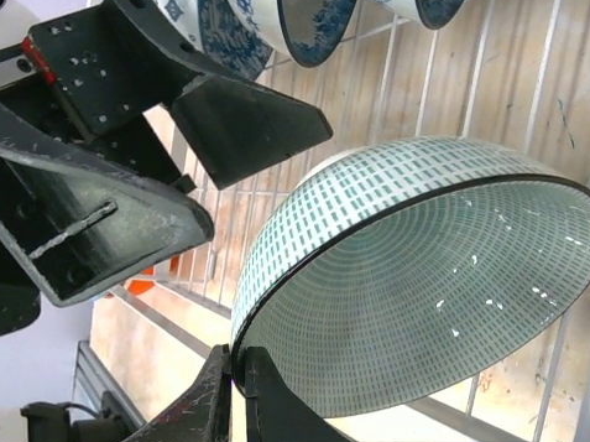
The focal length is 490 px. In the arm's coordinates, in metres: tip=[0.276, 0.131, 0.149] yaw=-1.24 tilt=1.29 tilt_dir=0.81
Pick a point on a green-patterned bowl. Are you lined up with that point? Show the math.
Green-patterned bowl: at (410, 266)
Where the gripper would land if it went straight down: (393, 352)
Offset right in the image ~ 0.010 m
Offset up in the image ~ 0.032 m
Image right, in the arm's axes = (cos(yaw), sin(yaw)) = (cos(-1.24), sin(-1.24)) = (0.325, -0.946)
Image up, in the arm's axes = (-sin(yaw), cos(yaw)) = (0.946, 0.325)
Move = offset right * image right + offset up * image up = 0.010 * (0.325, -0.946) + 0.032 * (0.946, 0.325) = (0.034, 0.001) m
Target = tip + move = (0.276, 0.131) + (0.034, 0.001) = (0.310, 0.132) m
Length of the move = sqrt(0.034**2 + 0.001**2) = 0.034 m
Lined up (within 0.02 m)? 0.034 >= 0.02, so no
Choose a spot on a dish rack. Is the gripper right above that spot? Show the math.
Dish rack: at (538, 69)
Where the gripper would land if it went straight down: (393, 352)
Offset right in the image ~ 0.029 m
Offset up in the image ~ 0.127 m
Image right, in the arm's axes = (cos(yaw), sin(yaw)) = (cos(-1.24), sin(-1.24)) = (0.325, -0.946)
Image up, in the arm's axes = (-sin(yaw), cos(yaw)) = (0.946, 0.325)
Move = offset right * image right + offset up * image up = 0.029 * (0.325, -0.946) + 0.127 * (0.946, 0.325) = (0.130, 0.014) m
Target = tip + move = (0.276, 0.131) + (0.130, 0.014) = (0.406, 0.145) m
Length of the move = sqrt(0.130**2 + 0.014**2) = 0.131 m
Lined up (within 0.02 m)? 0.131 >= 0.02, so no
